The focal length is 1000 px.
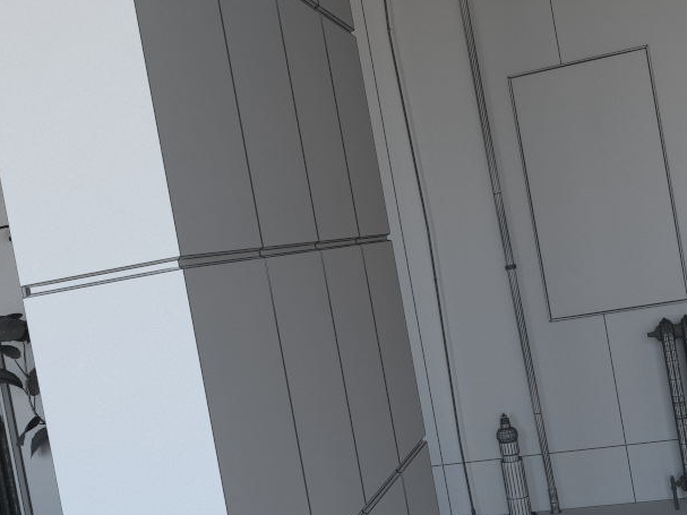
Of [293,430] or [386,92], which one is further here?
[386,92]

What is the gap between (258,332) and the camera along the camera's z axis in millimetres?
2423

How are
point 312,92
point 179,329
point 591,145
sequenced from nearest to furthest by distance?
point 179,329, point 312,92, point 591,145

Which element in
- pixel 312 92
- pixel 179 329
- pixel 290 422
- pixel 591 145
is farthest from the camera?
pixel 591 145

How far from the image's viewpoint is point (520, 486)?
213 inches

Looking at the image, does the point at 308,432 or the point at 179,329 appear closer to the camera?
the point at 179,329

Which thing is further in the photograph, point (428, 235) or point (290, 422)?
point (428, 235)

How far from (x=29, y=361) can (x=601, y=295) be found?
10.3ft

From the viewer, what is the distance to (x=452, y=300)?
18.3 feet

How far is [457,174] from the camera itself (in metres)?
5.54

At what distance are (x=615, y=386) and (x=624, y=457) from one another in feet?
1.26

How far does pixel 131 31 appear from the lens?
2.07 metres

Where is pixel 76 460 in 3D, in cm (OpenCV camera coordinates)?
(-58, 44, 215)

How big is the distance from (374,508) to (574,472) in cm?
262

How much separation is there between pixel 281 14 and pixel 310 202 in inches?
22.9

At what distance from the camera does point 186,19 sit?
2.32 m

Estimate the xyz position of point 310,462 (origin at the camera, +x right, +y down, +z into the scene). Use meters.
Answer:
(-0.09, 0.54, 2.63)

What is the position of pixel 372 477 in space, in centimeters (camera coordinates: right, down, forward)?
(9, 70, 318)

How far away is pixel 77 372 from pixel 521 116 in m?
3.76

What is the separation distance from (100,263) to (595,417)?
3880 millimetres

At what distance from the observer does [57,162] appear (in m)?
2.13

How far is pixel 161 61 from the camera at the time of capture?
2144 mm

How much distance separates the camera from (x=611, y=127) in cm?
531
